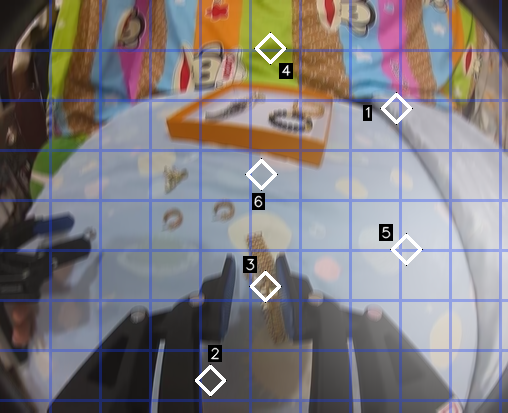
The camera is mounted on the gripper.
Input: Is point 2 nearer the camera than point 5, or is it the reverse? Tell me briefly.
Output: Of point 2 and point 5, the lower depth value goes to point 2.
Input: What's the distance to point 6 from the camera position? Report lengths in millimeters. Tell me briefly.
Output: Measured from the camera, point 6 is 193 mm away.
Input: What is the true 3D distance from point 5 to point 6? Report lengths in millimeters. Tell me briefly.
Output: The real-world distance between point 5 and point 6 is approximately 157 mm.
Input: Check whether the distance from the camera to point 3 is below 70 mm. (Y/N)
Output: N
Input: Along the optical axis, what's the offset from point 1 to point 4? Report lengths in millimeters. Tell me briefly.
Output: The extra depth of point 4 over point 1 is 98 mm.
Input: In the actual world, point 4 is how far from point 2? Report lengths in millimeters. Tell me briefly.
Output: Going straight from point 4 to point 2 covers 618 mm.
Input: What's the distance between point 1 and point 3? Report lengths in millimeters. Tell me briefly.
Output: The vector from point 1 to point 3 has a length of 417 mm.
